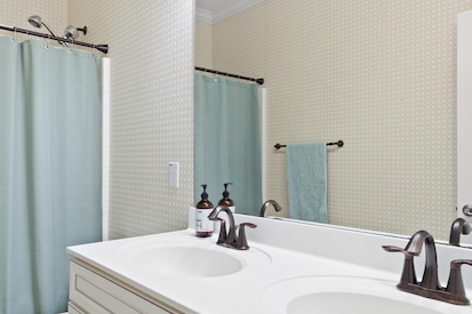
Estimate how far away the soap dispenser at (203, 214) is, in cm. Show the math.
Opposite edges: (204, 184), (204, 237)
Actual size ≈ 20.9 cm
Size in pixels = 237 − 184 = 53 px
Focal length ≈ 370 px
Depth = focal length × actual size / size in pixels = 370 × 20.9 / 53 = 145.9 cm
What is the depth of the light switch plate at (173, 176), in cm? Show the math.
Opposite edges: (174, 161), (174, 188)
Actual size ≈ 11.7 cm
Size in pixels = 188 − 161 = 27 px
Depth = focal length × actual size / size in pixels = 370 × 11.7 / 27 = 160.3 cm
